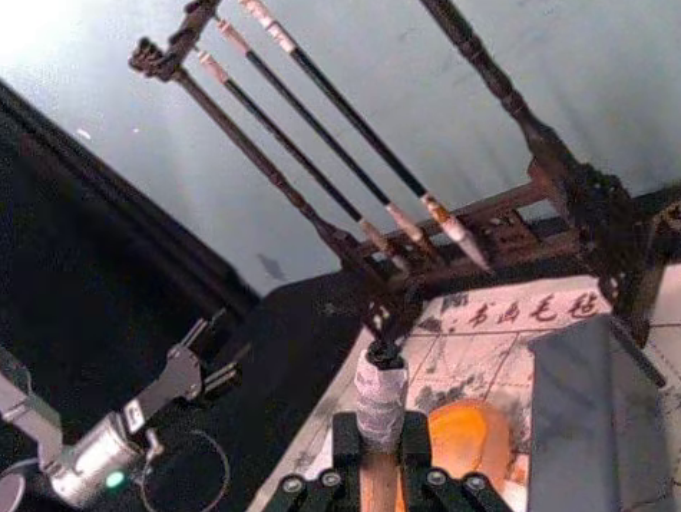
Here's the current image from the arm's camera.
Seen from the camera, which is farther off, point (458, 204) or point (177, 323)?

point (177, 323)

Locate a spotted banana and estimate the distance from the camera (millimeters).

not visible

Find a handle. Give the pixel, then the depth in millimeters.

(382, 406), 143 millimetres

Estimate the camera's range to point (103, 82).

830 millimetres

